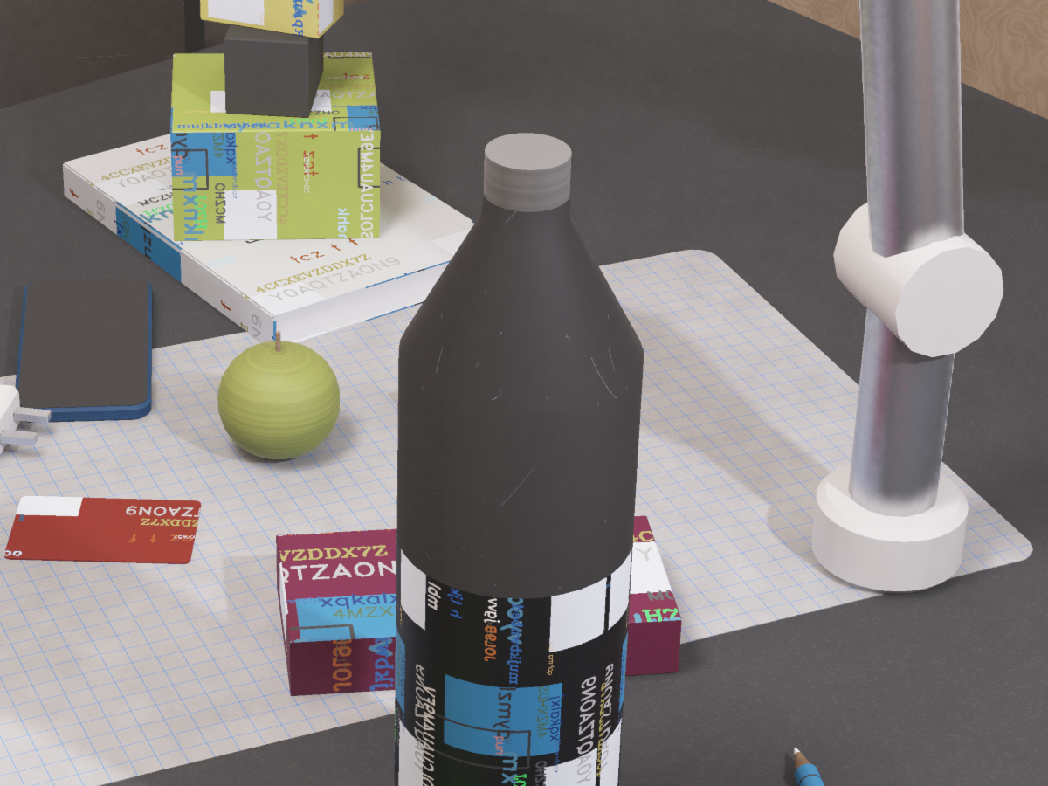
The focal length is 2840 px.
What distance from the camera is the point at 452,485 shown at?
1.003 metres

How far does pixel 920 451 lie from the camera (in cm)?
128.2

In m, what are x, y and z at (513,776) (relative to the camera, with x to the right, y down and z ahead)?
(-0.004, 0.143, 1.059)

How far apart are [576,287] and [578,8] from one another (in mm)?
948

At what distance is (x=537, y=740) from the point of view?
105.2 cm

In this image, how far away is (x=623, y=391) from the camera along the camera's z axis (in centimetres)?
99.8

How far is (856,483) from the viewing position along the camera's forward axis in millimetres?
1303

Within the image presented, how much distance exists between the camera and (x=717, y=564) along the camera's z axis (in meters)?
1.323

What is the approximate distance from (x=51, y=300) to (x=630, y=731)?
0.463m

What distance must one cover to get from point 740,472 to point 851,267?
0.170 metres

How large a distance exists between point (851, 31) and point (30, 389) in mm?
1873

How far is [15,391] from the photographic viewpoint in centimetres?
140.0

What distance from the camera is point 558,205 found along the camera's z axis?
38.50 inches

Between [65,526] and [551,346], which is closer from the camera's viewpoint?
[551,346]

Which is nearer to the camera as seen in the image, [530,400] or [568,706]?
[530,400]

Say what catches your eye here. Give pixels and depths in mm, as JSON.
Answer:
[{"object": "bottle", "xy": [515, 497], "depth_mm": 997}, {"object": "box", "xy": [275, 158], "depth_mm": 1525}]

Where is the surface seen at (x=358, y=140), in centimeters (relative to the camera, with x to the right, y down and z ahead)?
(-8.9, -13.6, 152.4)

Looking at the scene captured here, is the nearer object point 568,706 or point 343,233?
point 568,706
